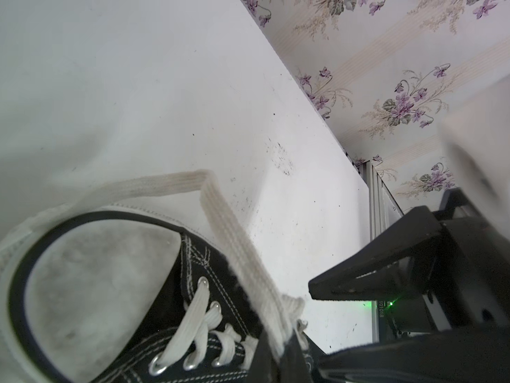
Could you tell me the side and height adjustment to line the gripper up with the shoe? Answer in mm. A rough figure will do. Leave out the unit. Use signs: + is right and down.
[-69, -15]
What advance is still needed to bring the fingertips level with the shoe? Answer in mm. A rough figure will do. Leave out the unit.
7
